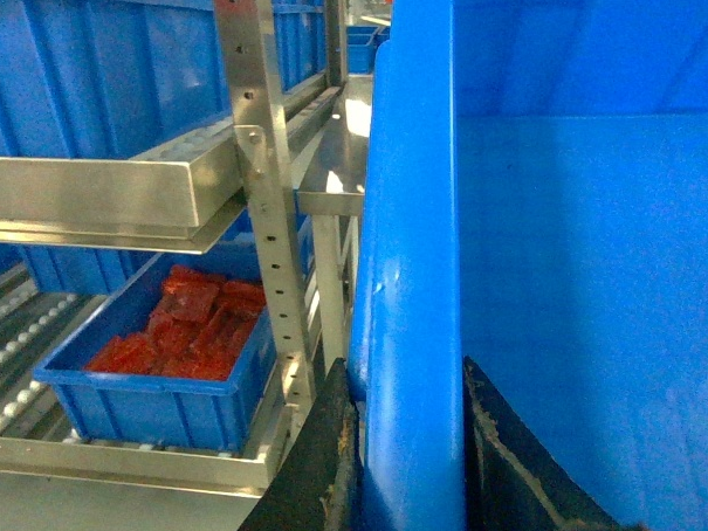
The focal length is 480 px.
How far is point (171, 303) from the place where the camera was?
1.076 m

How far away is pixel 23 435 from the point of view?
0.894 m

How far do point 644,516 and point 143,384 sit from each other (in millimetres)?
757

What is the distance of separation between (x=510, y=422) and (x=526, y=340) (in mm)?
175

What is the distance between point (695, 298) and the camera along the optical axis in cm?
23.7

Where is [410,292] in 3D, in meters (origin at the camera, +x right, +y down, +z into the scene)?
(0.010, 0.005, 0.080)

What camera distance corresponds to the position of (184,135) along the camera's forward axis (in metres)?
0.599

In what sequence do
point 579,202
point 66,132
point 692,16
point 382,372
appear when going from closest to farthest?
point 382,372
point 692,16
point 579,202
point 66,132

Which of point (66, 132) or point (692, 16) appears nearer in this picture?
point (692, 16)

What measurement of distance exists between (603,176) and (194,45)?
0.557 m

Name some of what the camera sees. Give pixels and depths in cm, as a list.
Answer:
- small blue box (166,384): 78.1 cm

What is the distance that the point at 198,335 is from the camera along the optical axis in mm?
1005

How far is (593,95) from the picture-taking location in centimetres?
27.3

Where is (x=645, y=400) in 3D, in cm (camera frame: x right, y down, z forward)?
(13.8, 6.4, 22.0)

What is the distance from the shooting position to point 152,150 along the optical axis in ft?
1.763

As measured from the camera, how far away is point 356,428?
0.074 m

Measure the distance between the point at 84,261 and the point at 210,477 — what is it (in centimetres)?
68.4

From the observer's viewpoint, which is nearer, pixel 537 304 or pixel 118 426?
pixel 537 304
